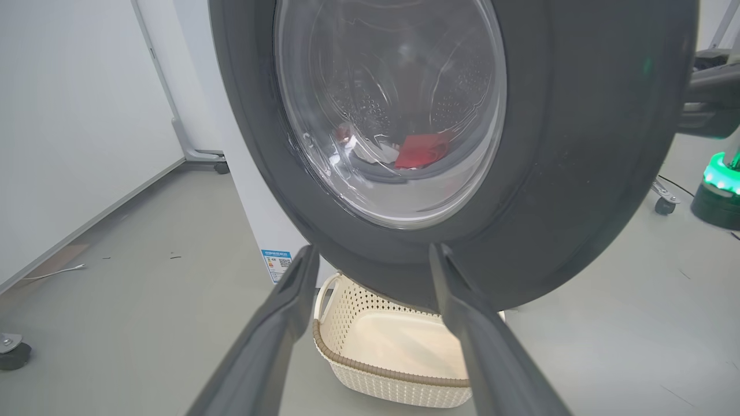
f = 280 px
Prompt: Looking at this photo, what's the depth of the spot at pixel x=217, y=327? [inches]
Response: About 21 inches.

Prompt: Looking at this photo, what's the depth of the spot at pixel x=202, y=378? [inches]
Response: About 18 inches.

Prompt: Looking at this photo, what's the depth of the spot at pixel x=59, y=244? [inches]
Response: About 25 inches.

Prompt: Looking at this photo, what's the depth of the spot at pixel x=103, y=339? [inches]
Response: About 19 inches.

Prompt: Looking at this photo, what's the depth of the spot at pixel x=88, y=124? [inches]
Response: About 28 inches.

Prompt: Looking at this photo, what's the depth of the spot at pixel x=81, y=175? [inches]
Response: About 28 inches.

